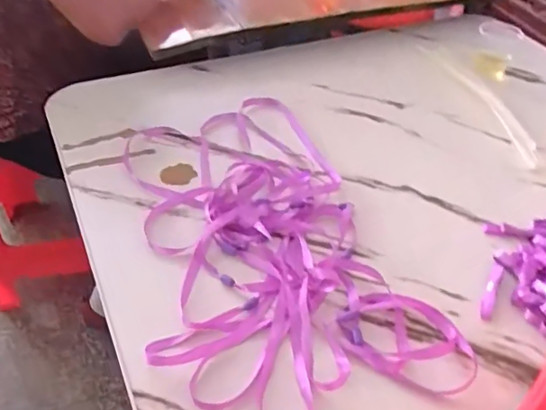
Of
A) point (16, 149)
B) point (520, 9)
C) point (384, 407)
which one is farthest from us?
point (520, 9)

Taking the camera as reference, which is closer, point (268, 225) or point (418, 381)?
point (418, 381)

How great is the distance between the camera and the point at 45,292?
132.5cm

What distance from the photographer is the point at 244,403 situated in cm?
39.3

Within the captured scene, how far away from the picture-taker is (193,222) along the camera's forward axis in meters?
0.554

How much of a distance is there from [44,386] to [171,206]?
0.807 m

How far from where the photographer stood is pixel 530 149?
65.7 cm

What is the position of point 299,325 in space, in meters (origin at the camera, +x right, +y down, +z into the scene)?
(0.024, 0.107, 0.448)

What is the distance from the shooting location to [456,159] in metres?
0.679

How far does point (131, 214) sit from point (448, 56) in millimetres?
563

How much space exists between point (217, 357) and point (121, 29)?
0.692 meters

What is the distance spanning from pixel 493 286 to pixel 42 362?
3.384ft

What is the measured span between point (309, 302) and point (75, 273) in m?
0.991

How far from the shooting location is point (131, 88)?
2.454ft

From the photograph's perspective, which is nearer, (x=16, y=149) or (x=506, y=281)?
(x=506, y=281)

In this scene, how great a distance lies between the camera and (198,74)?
80.7cm

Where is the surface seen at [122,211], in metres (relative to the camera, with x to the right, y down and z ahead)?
(-0.163, 0.008, 0.571)

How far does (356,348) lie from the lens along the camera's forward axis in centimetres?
43.1

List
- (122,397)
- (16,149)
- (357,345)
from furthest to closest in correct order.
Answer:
1. (122,397)
2. (16,149)
3. (357,345)

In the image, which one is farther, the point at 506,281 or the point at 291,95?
the point at 291,95

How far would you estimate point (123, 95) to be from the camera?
730 millimetres

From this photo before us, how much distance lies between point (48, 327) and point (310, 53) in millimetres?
1001

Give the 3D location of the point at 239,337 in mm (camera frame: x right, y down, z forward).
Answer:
(-29, 115, 444)
